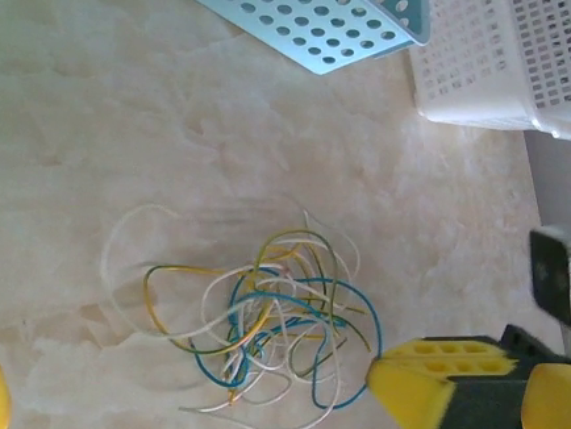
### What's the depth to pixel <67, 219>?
22.6cm

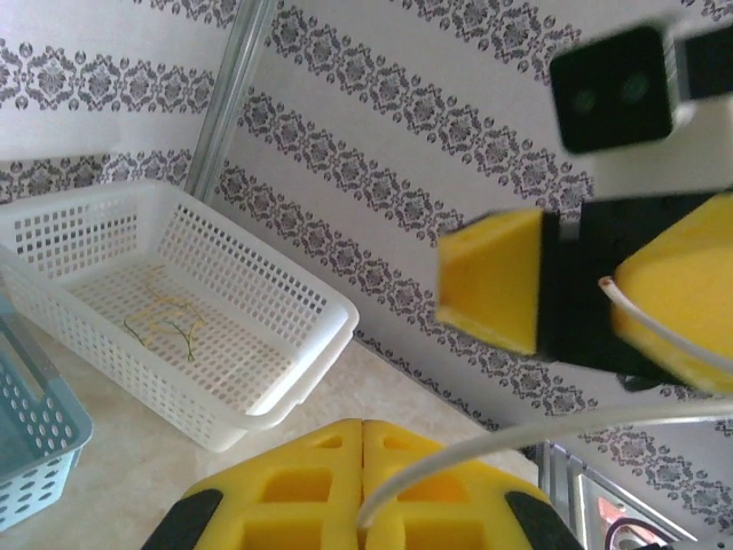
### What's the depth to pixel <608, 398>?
66.9cm

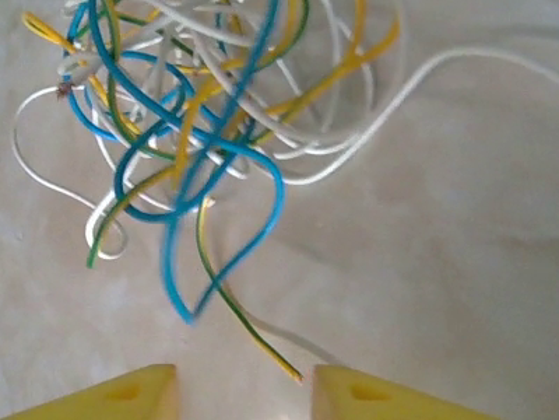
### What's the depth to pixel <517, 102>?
11.2cm

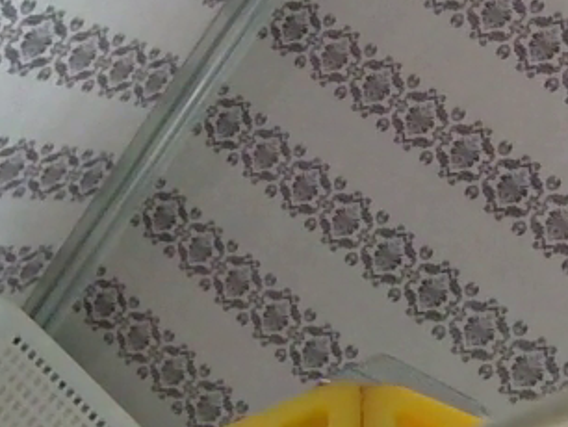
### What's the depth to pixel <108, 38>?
71.7cm

